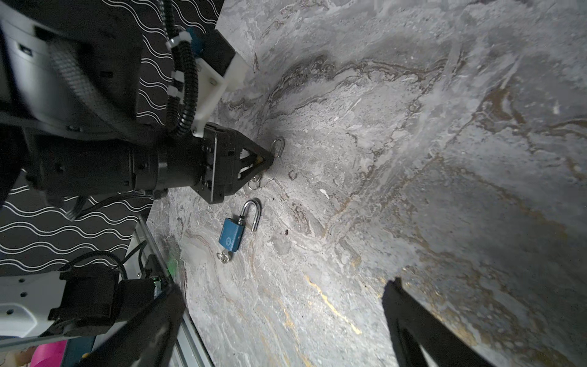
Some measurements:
<question>Report the point-to-point distance between pixel (471, 203) and pixel (210, 89). In cm, please.</question>
<answer>about 22.2 centimetres</answer>
<question>From the camera's point of view, how much farther is pixel (322, 115) than pixel (471, 203) (cm)?</question>
<answer>about 10.5 centimetres</answer>
<question>Of the two, pixel (210, 89) and pixel (115, 249), which one is farther back?</question>
<answer>pixel (115, 249)</answer>
<question>Q: distance between pixel (451, 175) and pixel (346, 37) (cm)?</question>
<answer>about 19.0 centimetres</answer>
<question>Straight-line distance, pixel (322, 115) to pixel (115, 249) (cm)?</question>
<answer>about 69.3 centimetres</answer>
<question>What is the distance between the camera and pixel (451, 175) (cm)?</question>
<answer>about 14.7 centimetres</answer>
<question>Which of these two is further from the camera: pixel (266, 83), pixel (346, 37)?</question>
<answer>pixel (266, 83)</answer>
